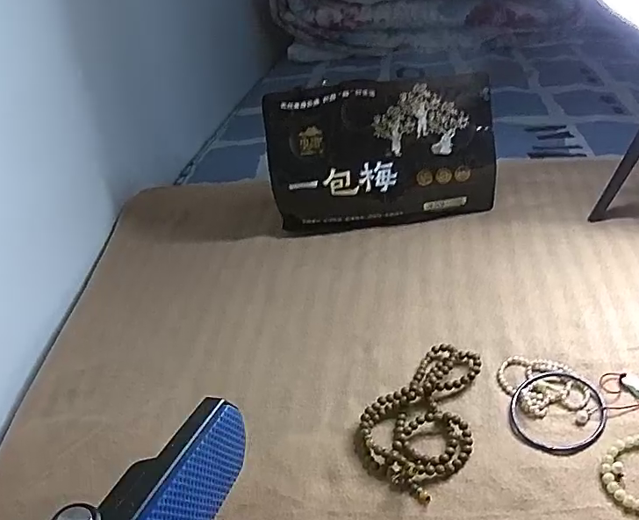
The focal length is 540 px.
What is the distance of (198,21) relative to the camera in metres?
0.888

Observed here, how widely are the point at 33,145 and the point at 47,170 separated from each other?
0.035m

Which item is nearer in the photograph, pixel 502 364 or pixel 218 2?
pixel 502 364

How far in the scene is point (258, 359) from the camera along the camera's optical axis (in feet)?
1.495

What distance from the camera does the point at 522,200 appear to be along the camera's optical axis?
0.578 metres

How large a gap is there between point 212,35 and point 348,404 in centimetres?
79.5

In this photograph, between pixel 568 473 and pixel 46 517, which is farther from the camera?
pixel 46 517

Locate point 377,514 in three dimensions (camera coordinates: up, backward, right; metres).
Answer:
(-0.163, -0.321, 0.030)

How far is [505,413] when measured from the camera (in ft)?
1.189

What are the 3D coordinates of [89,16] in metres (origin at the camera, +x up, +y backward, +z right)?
(0.293, -0.590, -0.307)

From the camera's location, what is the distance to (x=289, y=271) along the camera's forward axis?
54.6 centimetres

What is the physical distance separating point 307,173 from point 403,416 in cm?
28.1

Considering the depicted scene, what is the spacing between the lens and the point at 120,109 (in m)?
0.683

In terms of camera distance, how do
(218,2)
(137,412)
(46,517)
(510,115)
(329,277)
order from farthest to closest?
1. (218,2)
2. (510,115)
3. (329,277)
4. (137,412)
5. (46,517)

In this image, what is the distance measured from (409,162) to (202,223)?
0.866ft

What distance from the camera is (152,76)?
2.481 feet

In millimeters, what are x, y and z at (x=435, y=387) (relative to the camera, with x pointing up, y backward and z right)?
(-96, -390, 84)

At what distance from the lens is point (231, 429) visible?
115mm

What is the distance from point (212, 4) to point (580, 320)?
860 millimetres

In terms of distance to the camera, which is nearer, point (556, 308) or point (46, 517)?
point (46, 517)

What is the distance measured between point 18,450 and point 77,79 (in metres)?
0.410

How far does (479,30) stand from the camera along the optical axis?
1115 mm

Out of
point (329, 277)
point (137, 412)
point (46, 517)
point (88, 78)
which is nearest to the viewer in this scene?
point (46, 517)
